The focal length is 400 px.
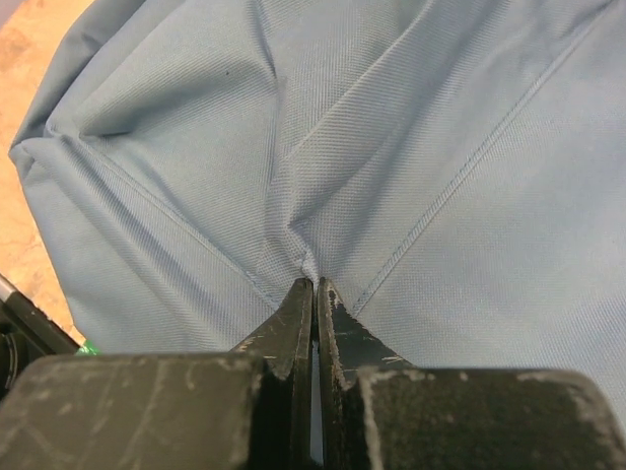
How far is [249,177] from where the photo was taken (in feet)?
0.614

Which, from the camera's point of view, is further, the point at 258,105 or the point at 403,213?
the point at 258,105

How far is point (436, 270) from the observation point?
168 mm

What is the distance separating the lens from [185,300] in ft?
0.574

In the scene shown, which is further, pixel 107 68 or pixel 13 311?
pixel 13 311

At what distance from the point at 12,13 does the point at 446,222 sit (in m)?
0.453

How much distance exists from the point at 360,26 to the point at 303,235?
0.312ft

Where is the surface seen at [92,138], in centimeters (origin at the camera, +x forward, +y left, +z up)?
(21.9, 12.0, 5.3)

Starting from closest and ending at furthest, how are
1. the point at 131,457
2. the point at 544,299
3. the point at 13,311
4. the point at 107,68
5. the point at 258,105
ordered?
the point at 131,457, the point at 544,299, the point at 258,105, the point at 107,68, the point at 13,311

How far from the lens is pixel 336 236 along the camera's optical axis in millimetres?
163

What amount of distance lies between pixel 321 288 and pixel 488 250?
0.081 metres

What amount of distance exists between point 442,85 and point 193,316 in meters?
0.153

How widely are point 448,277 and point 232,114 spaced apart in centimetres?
13.0

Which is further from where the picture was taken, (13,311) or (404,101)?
(13,311)

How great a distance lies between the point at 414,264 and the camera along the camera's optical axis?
0.555 feet

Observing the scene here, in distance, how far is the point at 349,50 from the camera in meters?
0.171

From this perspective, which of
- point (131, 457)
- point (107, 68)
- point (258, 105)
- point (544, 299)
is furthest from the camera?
point (107, 68)

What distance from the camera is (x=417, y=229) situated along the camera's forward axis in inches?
6.80

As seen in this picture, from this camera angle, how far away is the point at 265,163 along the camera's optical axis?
0.616ft

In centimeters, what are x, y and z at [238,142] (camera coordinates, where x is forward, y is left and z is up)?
(19.7, 3.6, 4.5)

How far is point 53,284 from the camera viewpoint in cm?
28.1

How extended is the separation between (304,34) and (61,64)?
0.524ft

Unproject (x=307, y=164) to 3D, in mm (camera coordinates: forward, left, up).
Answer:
(157, 2, 27)
